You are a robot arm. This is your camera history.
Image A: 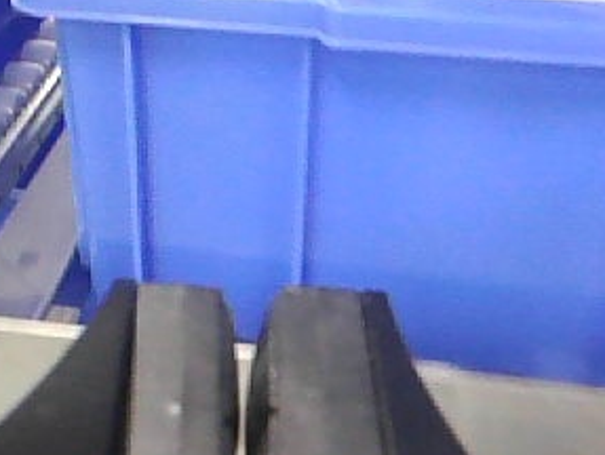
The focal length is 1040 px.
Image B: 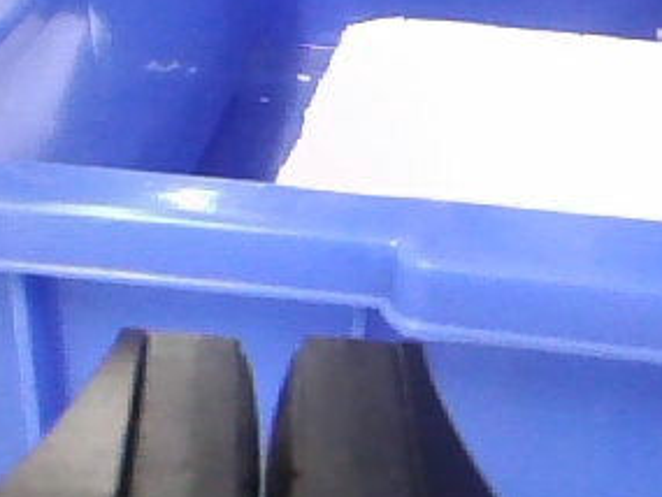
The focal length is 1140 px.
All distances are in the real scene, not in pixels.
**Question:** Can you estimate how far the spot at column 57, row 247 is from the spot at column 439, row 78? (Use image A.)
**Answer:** Straight line: 19.5cm.

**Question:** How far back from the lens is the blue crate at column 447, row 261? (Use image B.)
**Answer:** Roughly 18.9cm.

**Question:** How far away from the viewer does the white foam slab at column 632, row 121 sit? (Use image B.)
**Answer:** About 44.7cm from the camera.

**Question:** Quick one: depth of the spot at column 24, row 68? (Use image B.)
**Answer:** The camera is 28.3cm from the spot at column 24, row 68.

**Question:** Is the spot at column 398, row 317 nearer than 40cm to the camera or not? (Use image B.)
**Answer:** Yep.

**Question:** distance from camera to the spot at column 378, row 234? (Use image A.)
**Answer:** Somewhere near 42.4cm.

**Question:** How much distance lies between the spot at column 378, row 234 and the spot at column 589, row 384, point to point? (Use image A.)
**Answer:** Best guess: 11.2cm.

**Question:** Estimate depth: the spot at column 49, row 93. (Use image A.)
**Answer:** That's 67.1cm.

